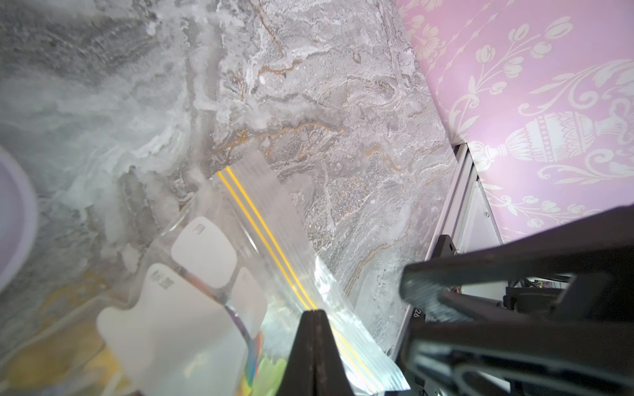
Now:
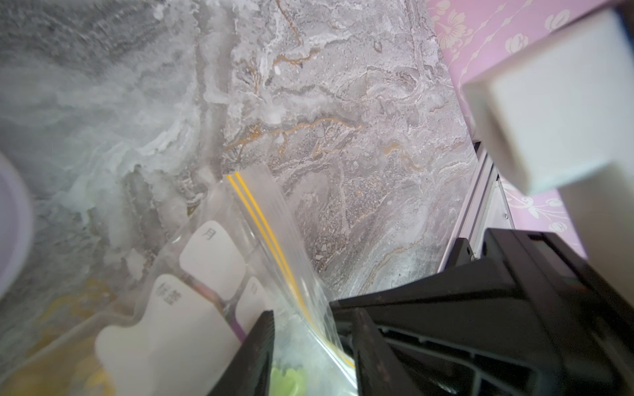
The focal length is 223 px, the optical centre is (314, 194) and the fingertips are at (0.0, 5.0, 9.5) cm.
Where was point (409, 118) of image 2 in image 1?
[389, 123]
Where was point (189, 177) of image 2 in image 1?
[181, 177]
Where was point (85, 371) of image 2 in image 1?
[86, 353]
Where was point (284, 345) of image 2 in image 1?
[273, 336]
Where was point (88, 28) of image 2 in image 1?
[86, 43]
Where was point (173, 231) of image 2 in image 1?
[165, 226]
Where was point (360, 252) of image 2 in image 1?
[345, 248]
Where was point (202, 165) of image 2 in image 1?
[193, 166]
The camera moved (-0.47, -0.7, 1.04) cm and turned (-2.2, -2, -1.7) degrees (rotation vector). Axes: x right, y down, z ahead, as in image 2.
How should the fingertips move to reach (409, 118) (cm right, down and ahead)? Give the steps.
Same point in image 1: (389, 123)
Lens distortion: small
With the camera's turn undone = (389, 123) rotated by (2.2, 2, 1.7) degrees = (401, 115)
Parallax in x = 401 - 409 = -8 px, too small to triangulate
Depth ≈ 23.9 cm
Right of the camera ≈ 10.3 cm
Down from the camera ≈ -7.7 cm
Offset = (right, down, depth) - fingertips = (10.3, -7.7, 23.9) - (0.0, 5.0, 9.5) = (10.3, -12.7, 14.4) cm
Between the fingers? no
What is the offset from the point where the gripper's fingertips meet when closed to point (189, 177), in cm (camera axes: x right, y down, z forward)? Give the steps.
Same point in image 1: (181, 177)
Lens distortion: small
With the camera's turn undone = (181, 177) rotated by (2.2, 2, 1.7) degrees = (192, 165)
Parallax in y = 165 - 177 = -12 px
Pixels from centre = 165 - 194 = -29 px
Depth = (focal length * move down - pixels from centre * move ahead) / parallax = (223 * (-0.7) - (-29) * 1.04) / (-12) = (-156.1 - (-30.16)) / (-12) = -125.94 / (-12) = 10.5 cm
Right of the camera = (x - centre x) * depth / focal length = (189 - 314) * 10.5 / 223 = -5.9 cm
Down from the camera = (y - centre y) * depth / focal length = (177 - 194) * 10.5 / 223 = -0.8 cm
Offset = (right, down, depth) - fingertips = (-5.9, -0.8, 10.5) - (0.0, 5.0, 9.5) = (-5.9, -5.8, 1.0) cm
Between the fingers? no
